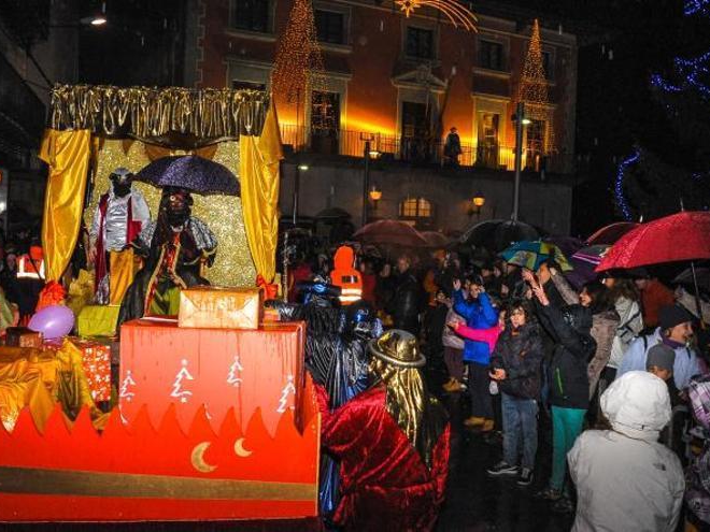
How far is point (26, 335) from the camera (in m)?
5.10
